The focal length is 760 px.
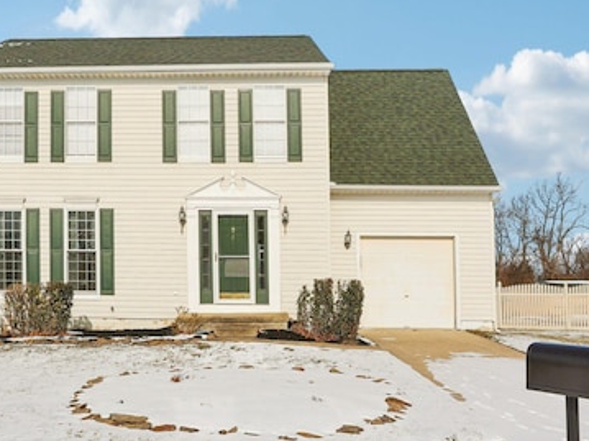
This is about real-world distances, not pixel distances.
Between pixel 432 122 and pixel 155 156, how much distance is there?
7578 mm

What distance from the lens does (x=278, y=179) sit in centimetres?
1664

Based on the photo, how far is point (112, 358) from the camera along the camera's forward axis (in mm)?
11652

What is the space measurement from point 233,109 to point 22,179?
4970mm

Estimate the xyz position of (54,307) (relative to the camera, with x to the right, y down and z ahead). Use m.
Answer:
(-4.73, 1.72, 14.57)

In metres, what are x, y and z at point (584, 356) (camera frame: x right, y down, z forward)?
(1.76, 0.83, 4.85)

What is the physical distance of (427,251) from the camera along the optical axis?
1830 centimetres

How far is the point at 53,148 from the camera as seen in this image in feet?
53.6

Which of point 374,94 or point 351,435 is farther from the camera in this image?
point 374,94

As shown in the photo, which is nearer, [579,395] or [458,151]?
[579,395]

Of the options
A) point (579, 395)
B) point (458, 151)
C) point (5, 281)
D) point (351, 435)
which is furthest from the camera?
point (458, 151)

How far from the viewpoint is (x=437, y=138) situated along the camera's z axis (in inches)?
766

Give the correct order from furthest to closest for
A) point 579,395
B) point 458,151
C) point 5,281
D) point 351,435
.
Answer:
point 458,151
point 5,281
point 351,435
point 579,395

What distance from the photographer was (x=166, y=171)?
16493mm

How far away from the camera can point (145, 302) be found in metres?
16.3

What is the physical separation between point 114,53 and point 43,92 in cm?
198

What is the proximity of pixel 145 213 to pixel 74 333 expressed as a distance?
3.00 meters

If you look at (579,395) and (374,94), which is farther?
(374,94)

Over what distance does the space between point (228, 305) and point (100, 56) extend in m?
6.47

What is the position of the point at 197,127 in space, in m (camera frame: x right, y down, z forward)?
(-2.16, -2.08, 16.64)

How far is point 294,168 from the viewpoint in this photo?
656 inches

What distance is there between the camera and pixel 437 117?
66.2ft

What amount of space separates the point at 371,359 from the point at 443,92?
10907 mm
